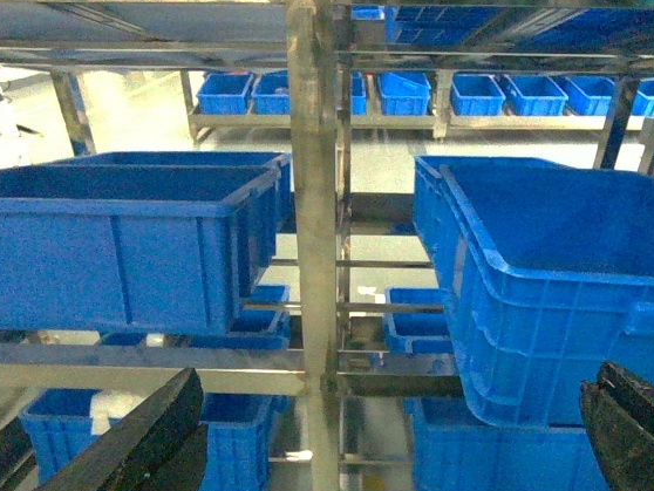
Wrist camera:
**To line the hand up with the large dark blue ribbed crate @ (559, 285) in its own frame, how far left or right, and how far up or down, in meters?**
right: 0.155 meters, down: 0.137 meters

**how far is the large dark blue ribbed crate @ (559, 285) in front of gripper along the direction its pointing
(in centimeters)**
approx. 24.3 centimeters

